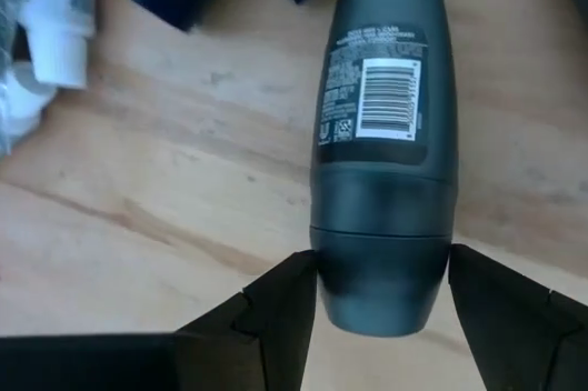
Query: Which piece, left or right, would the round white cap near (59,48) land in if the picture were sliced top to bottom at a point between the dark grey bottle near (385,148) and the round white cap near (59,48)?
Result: left
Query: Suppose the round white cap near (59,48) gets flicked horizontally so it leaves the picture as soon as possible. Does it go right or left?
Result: left
